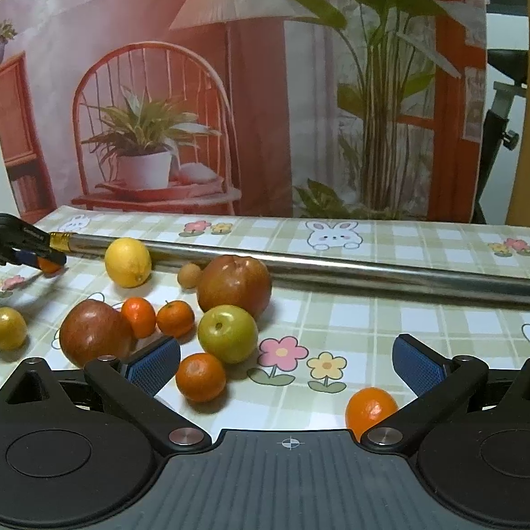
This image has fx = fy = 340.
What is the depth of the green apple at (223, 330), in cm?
26.3
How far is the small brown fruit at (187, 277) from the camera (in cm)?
36.5
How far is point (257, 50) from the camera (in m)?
0.537
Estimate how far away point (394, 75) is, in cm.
52.7
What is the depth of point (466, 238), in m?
0.424
